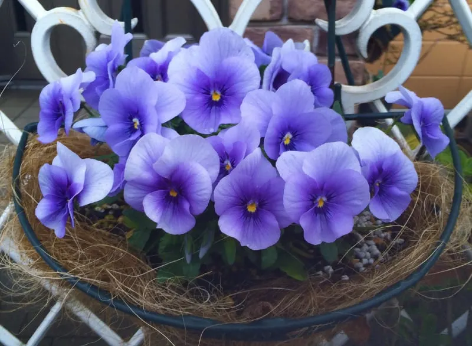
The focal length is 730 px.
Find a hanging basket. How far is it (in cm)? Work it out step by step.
Pixel: (210, 323)
Edge pixels: (23, 245), (419, 277)
Size in the image = √((419 − 23)² + (277 − 245)²) = 397 px
Actual size ≈ 26.2 cm
Distance = focal length × actual size ÷ size in the image = 730 × 26.2 ÷ 397 = 48.2 cm
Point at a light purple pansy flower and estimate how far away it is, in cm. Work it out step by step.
Pixel: (215, 78)
Edge pixels: (199, 131), (229, 29)
Size in the image = √((229 − 199)² + (131 − 29)²) = 106 px
Actual size ≈ 6.8 cm
Distance = focal length × actual size ÷ size in the image = 730 × 6.8 ÷ 106 = 46.8 cm
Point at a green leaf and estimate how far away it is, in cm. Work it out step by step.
Pixel: (291, 266)
Edge pixels: (278, 256), (306, 278)
Size in the image = √((306 − 278)² + (278 − 256)²) = 36 px
Actual size ≈ 2.4 cm
Distance = focal length × actual size ÷ size in the image = 730 × 2.4 ÷ 36 = 48.7 cm
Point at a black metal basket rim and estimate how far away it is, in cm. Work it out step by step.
Pixel: (257, 325)
Edge pixels: (52, 268), (438, 257)
Size in the image = √((438 − 52)² + (268 − 257)²) = 386 px
Actual size ≈ 24.5 cm
Distance = focal length × actual size ÷ size in the image = 730 × 24.5 ÷ 386 = 46.3 cm
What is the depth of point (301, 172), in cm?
43.4
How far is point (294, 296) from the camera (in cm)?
48.1
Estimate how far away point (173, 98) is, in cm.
45.1
